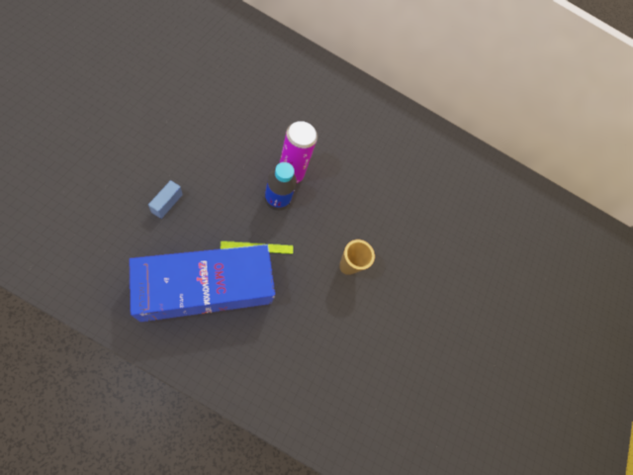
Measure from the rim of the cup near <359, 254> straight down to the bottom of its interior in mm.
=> 72 millimeters.
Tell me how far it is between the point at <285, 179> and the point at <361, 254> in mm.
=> 192 millimeters.
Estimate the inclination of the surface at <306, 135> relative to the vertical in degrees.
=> 90 degrees.
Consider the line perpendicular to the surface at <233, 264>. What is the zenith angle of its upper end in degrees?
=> 0 degrees.
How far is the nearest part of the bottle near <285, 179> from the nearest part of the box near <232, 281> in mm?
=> 96 millimeters.
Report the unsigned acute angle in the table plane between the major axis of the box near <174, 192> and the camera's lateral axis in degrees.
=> 60 degrees.
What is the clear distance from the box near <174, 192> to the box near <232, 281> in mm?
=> 91 millimeters.
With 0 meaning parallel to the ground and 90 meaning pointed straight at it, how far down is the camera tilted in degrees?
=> 66 degrees.
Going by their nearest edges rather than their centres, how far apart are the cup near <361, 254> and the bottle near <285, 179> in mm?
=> 136 millimeters.
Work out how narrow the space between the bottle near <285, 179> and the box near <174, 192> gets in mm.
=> 150 millimeters.
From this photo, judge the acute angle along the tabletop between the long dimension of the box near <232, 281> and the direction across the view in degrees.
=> 10 degrees.
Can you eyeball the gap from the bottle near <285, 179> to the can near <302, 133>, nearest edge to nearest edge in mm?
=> 13 millimeters.
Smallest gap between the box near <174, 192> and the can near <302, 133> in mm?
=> 185 millimeters.
